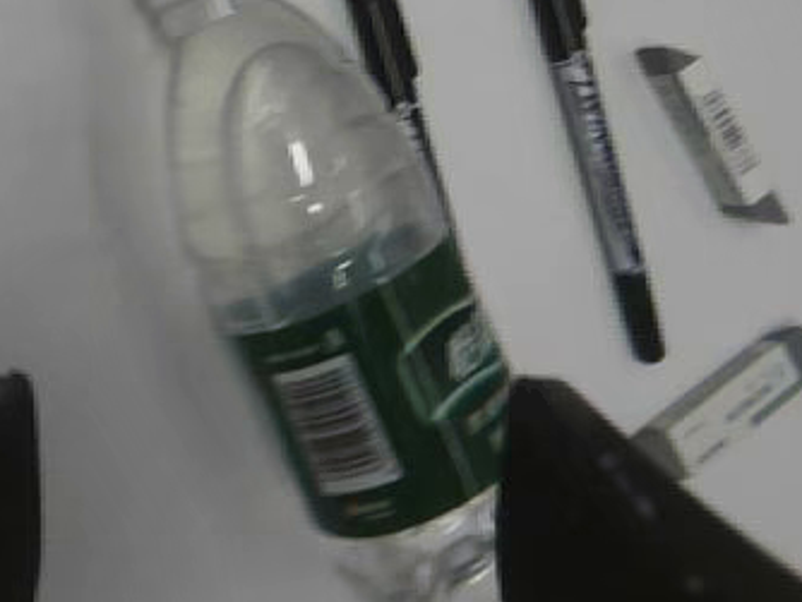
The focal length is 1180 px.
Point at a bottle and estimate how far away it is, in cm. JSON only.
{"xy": [320, 243], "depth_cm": 26.7}
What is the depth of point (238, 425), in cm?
30.8
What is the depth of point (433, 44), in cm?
32.6
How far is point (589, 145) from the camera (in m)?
0.331
